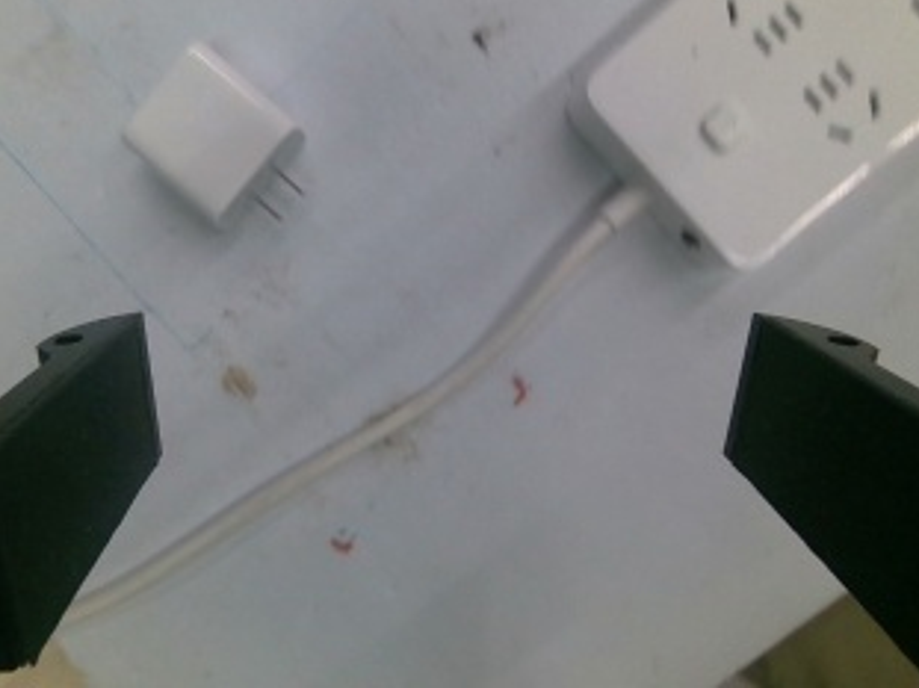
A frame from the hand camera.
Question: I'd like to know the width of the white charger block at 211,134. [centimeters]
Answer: 4.9

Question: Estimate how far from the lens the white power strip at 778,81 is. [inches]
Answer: 8.2

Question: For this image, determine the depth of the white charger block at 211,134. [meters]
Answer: 0.228

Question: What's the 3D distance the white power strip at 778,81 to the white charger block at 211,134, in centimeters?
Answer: 19.2

